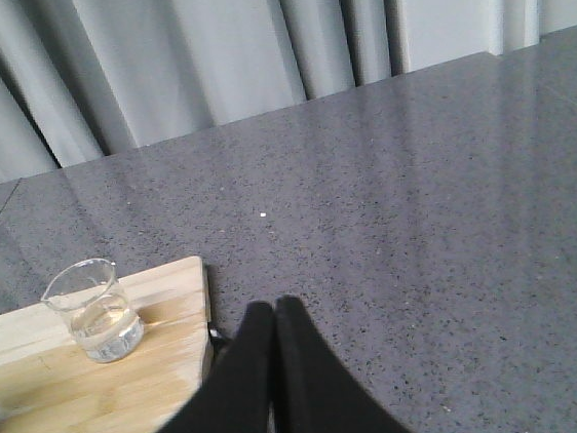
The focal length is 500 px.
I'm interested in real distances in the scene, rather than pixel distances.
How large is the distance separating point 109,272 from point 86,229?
0.229m

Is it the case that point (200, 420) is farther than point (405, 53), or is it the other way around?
point (405, 53)

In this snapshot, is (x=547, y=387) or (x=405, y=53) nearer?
(x=547, y=387)

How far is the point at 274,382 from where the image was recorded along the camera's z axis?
9.4 centimetres

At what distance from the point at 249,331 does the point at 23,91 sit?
0.678 m

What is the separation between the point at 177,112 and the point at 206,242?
10.91 inches

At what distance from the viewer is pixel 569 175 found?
443mm

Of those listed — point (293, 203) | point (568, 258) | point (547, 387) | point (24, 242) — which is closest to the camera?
point (547, 387)

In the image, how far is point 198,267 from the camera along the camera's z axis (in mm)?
427

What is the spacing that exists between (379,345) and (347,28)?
47.5 centimetres

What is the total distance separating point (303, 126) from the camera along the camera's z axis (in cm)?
64.0

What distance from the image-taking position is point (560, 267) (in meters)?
0.365

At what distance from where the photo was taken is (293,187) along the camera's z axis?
1.740ft

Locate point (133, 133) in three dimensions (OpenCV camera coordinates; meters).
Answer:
(-0.215, -0.115, 0.694)

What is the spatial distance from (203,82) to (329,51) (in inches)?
6.98

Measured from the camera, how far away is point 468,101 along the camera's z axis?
1.948ft

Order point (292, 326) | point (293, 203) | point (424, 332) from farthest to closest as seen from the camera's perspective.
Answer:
1. point (293, 203)
2. point (424, 332)
3. point (292, 326)

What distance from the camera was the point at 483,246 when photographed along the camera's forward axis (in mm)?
399

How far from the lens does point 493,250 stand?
392 millimetres

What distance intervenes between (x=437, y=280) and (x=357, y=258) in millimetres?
68

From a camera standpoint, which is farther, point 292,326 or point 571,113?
point 571,113

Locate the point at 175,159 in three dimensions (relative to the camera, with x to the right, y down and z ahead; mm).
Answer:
(-147, -74, 648)

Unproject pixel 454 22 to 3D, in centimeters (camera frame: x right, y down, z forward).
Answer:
(22.0, -25.9, 67.0)
